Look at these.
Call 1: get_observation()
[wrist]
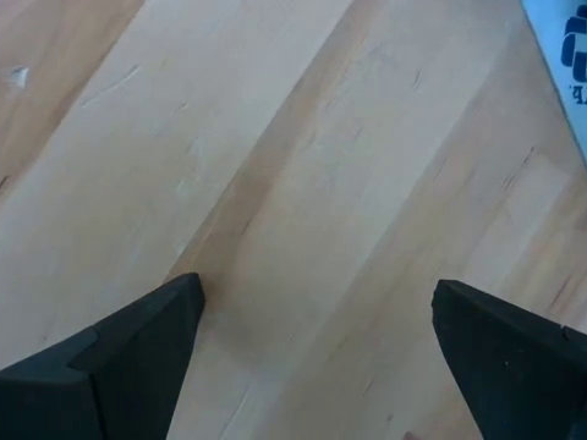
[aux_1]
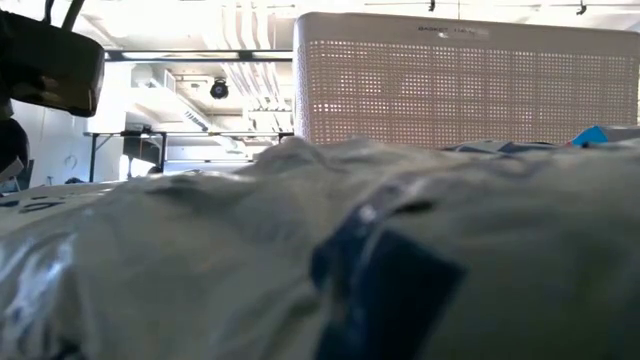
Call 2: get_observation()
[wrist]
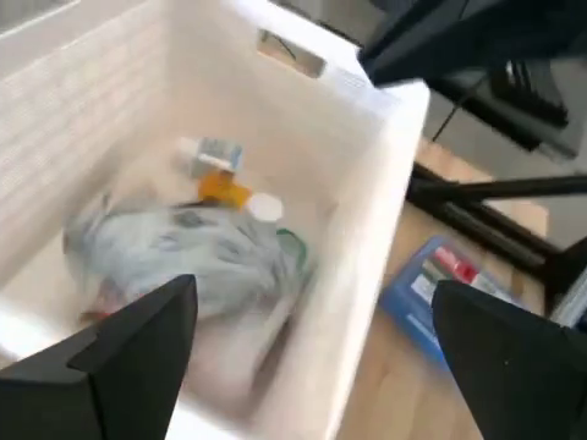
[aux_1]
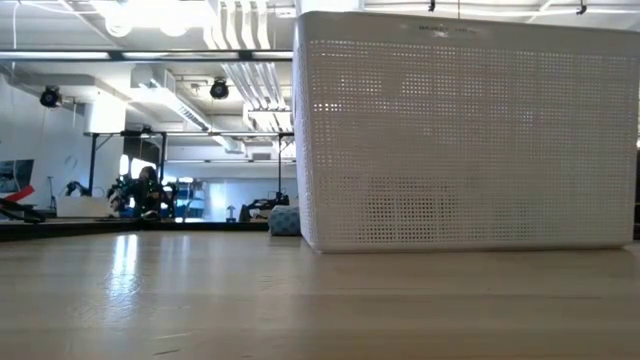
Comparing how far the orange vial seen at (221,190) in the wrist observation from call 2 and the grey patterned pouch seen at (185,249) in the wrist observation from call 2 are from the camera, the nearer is the grey patterned pouch.
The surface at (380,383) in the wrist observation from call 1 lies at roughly five inches from the camera.
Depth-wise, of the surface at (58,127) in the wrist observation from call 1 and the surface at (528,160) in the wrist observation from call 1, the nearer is the surface at (58,127) in the wrist observation from call 1.
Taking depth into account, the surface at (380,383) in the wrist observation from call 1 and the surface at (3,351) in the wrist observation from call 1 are four inches apart.
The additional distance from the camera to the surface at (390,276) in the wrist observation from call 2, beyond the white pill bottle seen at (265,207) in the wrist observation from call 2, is four inches.
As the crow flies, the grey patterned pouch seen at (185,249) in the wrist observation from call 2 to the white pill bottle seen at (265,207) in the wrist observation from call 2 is five inches.
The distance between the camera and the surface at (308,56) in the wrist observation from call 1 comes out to four inches.
